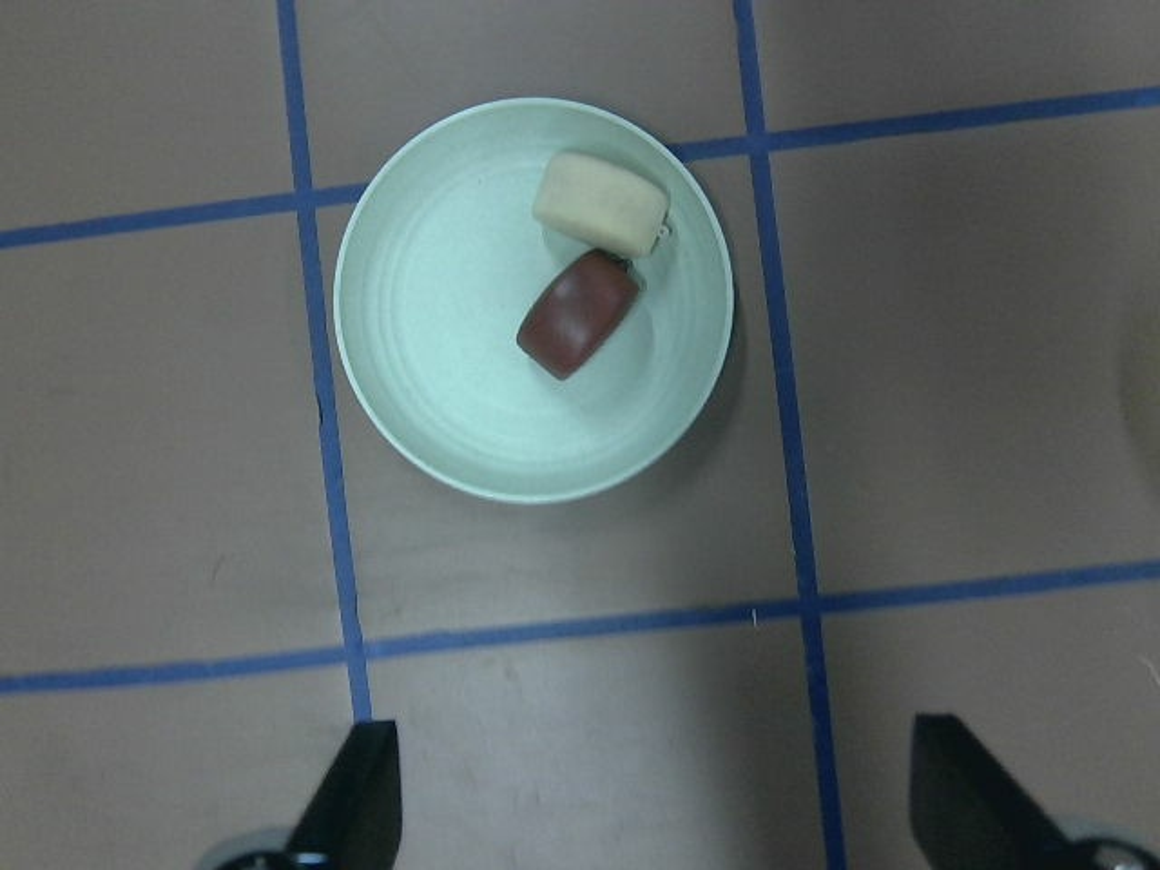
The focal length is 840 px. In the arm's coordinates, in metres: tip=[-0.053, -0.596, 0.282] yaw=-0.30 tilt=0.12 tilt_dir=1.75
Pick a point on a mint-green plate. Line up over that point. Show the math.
Mint-green plate: pixel (448, 258)
Spot straight below the gripper: (639, 547)
Gap right in the image ≈ -0.099 m
Gap up in the image ≈ 0.155 m
Image right, in the arm's axes = (cos(yaw), sin(yaw)) = (cos(-0.30), sin(-0.30)) = (0.955, -0.296)
Image up, in the arm's axes = (-sin(yaw), cos(yaw)) = (0.296, 0.955)
Move = gap right × image right + gap up × image up = -0.099 × (0.955, -0.296) + 0.155 × (0.296, 0.955) = (-0.049, 0.177) m
Goal = tip + move = (-0.053, -0.596) + (-0.049, 0.177) = (-0.102, -0.419) m
Distance to move = √((-0.049)² + 0.177²) = 0.184 m
Lined up to begin with (within 0.02 m)? 0.184 ≥ 0.02, so no
